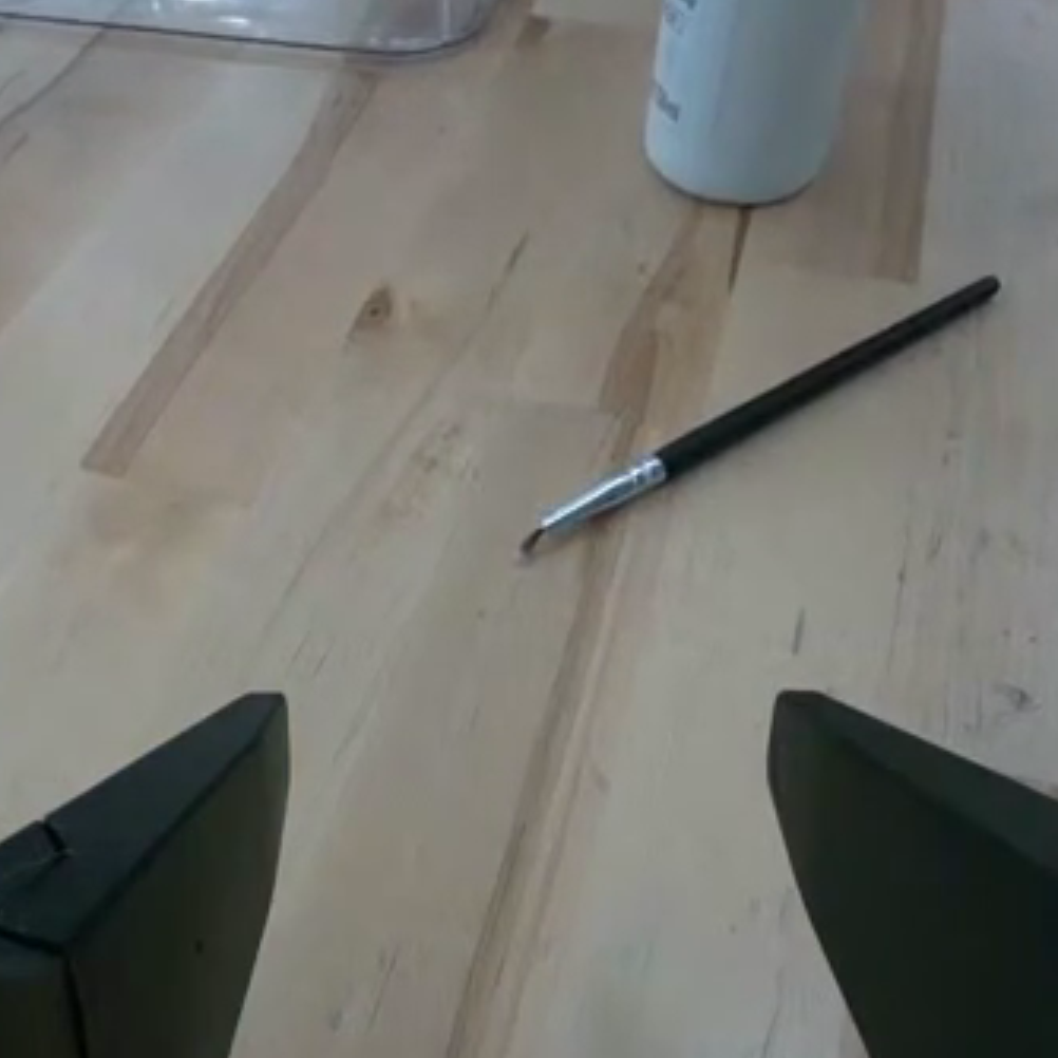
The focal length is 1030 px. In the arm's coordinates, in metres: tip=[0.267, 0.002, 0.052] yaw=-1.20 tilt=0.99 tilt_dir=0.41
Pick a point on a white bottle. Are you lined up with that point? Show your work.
White bottle: pixel (755, 55)
Going straight down, the gripper lands at: (529, 922)
Offset right in the image ≈ 0.060 m
Offset up in the image ≈ 0.186 m
Image right, in the arm's axes = (cos(yaw), sin(yaw)) = (cos(-1.20), sin(-1.20)) = (0.362, -0.932)
Image up, in the arm's axes = (-sin(yaw), cos(yaw)) = (0.932, 0.362)
Move = offset right * image right + offset up * image up = 0.060 * (0.362, -0.932) + 0.186 * (0.932, 0.362) = (0.195, 0.011) m
Target = tip + move = (0.267, 0.002) + (0.195, 0.011) = (0.462, 0.013) m
Distance to move = sqrt(0.195^2 + 0.011^2) = 0.195 m
Lined up (within 0.02 m)? 0.195 >= 0.02, so no
